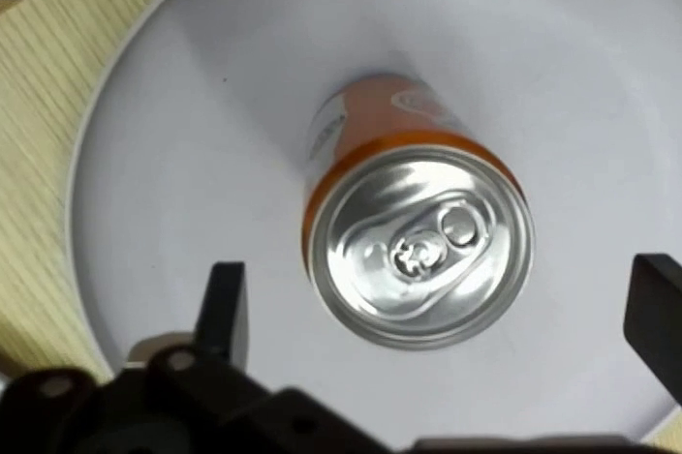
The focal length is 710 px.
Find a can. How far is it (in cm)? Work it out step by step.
Pixel: (417, 215)
Edge pixels: (321, 299), (480, 142)
Apparent span = √((480 − 321)² + (299 − 142)²) = 223 px
Real span ≈ 5.3 cm
Depth = focal length × real span ÷ apparent span = 710 × 5.3 ÷ 223 = 16.9 cm
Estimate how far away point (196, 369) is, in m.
0.109
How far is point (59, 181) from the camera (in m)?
0.276
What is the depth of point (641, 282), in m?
0.153
